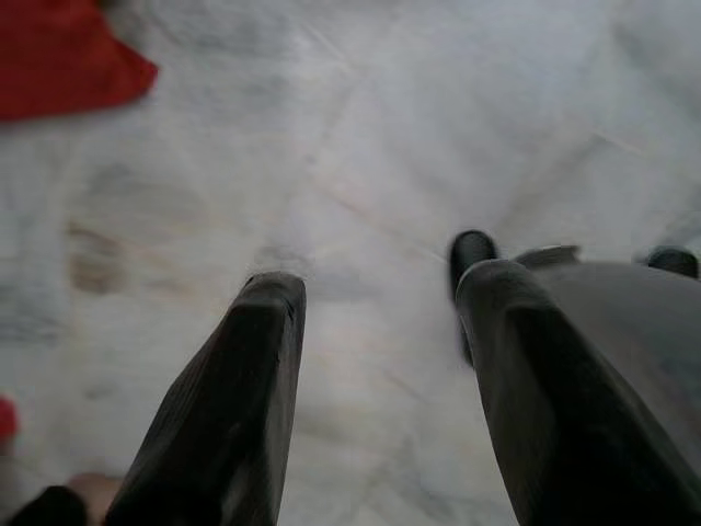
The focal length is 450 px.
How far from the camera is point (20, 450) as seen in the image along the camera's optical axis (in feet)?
2.730

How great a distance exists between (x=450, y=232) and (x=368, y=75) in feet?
0.768

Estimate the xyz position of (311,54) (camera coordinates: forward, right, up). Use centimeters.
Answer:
(58.1, -5.5, 27.2)

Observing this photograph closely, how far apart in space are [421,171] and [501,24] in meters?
0.206

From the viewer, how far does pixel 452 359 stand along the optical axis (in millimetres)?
624

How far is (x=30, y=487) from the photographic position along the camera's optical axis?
839 mm

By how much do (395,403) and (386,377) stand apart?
1.66 inches

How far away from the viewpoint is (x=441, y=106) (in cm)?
57.7

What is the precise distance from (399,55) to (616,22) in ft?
0.883

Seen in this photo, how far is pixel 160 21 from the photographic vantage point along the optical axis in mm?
594

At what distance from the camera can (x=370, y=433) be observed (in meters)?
0.650

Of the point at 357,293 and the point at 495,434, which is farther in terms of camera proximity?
the point at 357,293

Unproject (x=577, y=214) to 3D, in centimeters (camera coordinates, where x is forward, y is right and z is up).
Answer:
(58.4, 29.6, 6.3)

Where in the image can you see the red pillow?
(61, 61)

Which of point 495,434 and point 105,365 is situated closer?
point 495,434

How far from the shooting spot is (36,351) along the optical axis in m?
0.791

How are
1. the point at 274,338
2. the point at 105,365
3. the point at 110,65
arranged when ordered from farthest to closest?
the point at 105,365
the point at 110,65
the point at 274,338

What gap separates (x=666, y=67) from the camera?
55.0cm
